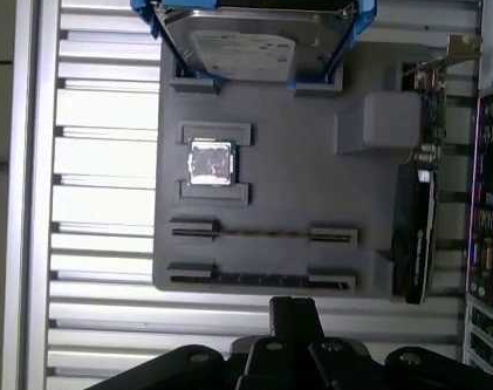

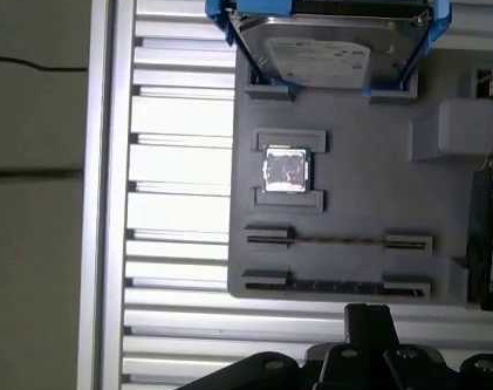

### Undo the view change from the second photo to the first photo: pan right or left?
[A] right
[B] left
B

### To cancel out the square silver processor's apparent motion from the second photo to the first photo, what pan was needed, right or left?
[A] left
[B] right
A

